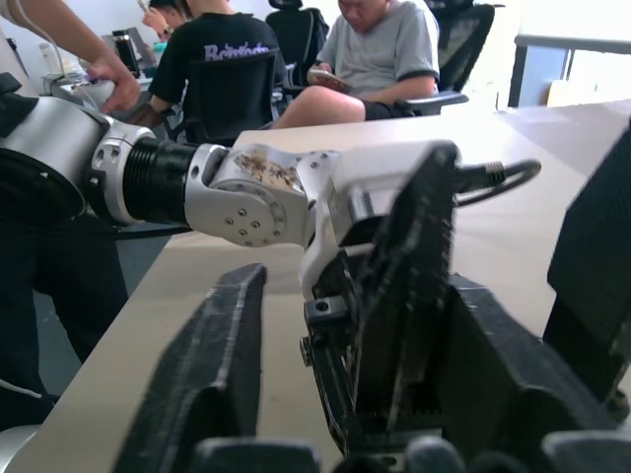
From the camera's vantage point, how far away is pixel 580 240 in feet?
0.297

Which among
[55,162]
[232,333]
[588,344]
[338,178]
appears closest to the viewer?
[232,333]

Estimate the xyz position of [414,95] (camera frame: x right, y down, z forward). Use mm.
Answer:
(300, -451, 1222)

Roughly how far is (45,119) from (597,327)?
289mm

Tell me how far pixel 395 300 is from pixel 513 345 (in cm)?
2.1

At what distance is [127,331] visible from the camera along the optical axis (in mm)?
241

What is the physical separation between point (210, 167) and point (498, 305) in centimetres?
20.5

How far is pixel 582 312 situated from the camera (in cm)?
9.3

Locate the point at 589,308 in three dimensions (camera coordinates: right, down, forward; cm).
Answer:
(6.3, 1.7, 9.1)

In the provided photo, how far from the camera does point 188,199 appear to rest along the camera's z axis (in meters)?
0.238

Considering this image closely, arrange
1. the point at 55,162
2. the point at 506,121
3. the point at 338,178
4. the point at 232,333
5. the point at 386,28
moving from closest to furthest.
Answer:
the point at 232,333 < the point at 338,178 < the point at 55,162 < the point at 506,121 < the point at 386,28

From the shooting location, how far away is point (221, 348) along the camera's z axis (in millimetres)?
64

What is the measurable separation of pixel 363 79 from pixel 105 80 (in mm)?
874

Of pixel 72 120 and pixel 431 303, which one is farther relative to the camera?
pixel 72 120

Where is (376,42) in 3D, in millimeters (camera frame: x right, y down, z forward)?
(191, -661, 1305)

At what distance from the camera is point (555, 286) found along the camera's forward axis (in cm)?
9.8

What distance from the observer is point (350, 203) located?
123 mm

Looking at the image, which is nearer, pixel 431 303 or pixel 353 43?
pixel 431 303

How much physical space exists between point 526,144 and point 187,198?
41.3 cm

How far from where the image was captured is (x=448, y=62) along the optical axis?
1306 millimetres

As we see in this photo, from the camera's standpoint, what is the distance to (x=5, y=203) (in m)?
0.232
